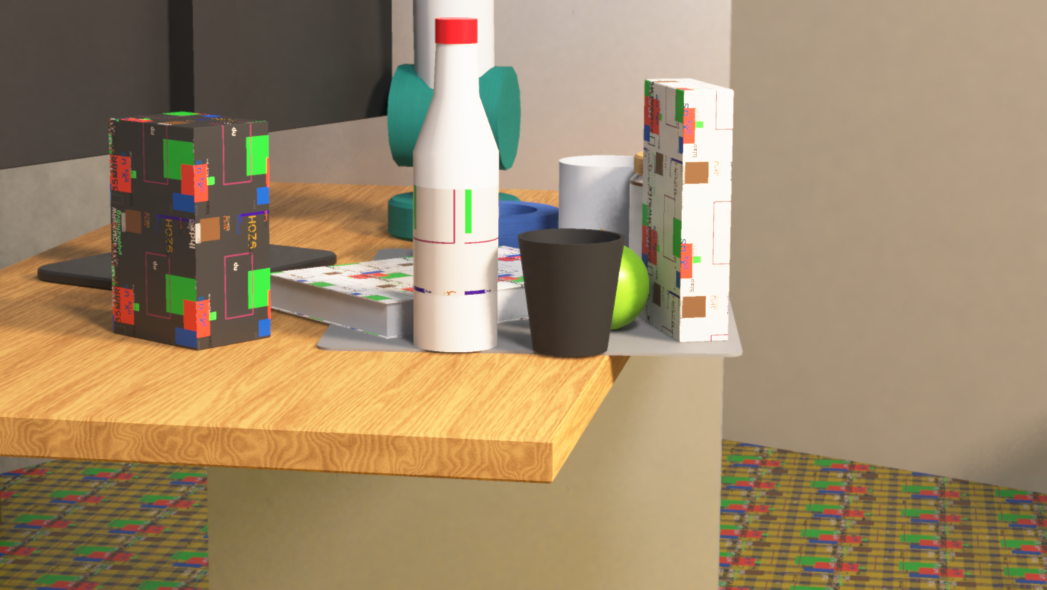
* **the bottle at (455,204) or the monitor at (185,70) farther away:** The monitor.
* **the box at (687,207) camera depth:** 5.5 feet.
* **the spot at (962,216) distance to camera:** 15.0 feet.
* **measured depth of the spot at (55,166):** 15.3 feet.
